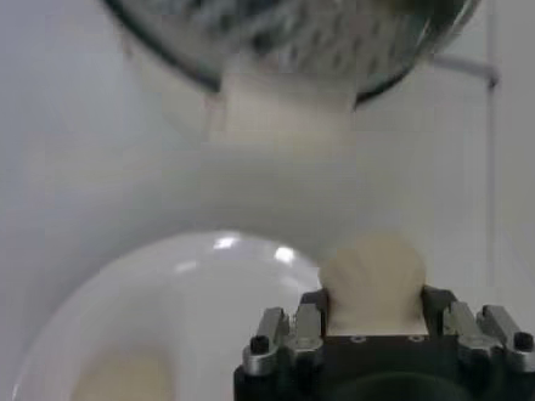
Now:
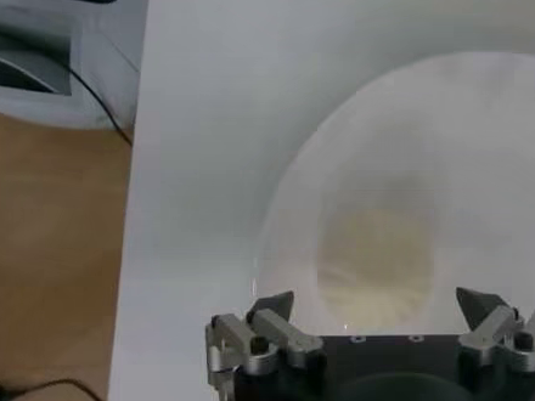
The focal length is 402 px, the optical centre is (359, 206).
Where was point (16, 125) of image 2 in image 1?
out of view
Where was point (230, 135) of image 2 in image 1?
out of view
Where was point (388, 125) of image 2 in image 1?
[126, 291]
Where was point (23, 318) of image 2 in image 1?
out of view
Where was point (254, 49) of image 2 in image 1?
[13, 243]
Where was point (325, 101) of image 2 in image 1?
[78, 275]
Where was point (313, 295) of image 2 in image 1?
out of view
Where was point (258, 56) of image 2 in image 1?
[16, 248]
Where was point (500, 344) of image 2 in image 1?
on the gripper
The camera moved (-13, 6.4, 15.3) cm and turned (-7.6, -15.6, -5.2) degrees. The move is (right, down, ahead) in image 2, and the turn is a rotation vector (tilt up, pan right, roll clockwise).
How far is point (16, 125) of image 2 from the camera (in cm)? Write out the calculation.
Same point in image 1: out of view, so can't triangulate
Depth ≈ 97.6 cm
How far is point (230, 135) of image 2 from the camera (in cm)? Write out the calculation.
Same point in image 1: out of view, so can't triangulate
Depth ≈ 26.9 cm
